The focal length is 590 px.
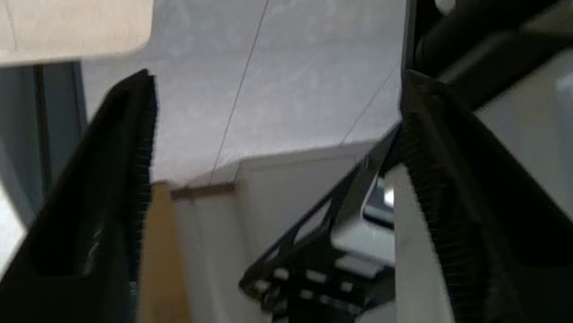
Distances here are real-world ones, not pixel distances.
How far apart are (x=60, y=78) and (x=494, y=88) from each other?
2.112 ft

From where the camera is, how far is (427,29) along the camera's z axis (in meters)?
0.547

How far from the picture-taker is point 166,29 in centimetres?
164.1

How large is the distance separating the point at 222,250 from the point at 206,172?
349 mm

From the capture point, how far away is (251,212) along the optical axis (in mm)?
2543

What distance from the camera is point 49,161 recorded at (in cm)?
73.7

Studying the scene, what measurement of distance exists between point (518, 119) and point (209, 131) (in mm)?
1981

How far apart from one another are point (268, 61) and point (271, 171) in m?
0.749

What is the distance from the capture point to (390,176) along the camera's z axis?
48.9 cm

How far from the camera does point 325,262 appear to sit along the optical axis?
2.007 feet

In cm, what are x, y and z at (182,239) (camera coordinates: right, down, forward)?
(-45.8, 33.0, 256.5)

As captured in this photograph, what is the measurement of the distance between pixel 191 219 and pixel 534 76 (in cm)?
233.0

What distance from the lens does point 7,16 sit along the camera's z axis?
0.900ft

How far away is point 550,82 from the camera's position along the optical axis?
363mm

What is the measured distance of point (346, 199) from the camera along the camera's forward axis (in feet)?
1.813

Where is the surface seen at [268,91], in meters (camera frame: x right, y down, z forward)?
(-0.075, -0.254, 2.111)

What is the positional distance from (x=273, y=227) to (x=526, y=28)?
83.58 inches

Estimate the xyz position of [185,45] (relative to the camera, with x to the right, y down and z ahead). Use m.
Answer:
(-0.310, -0.351, 1.746)
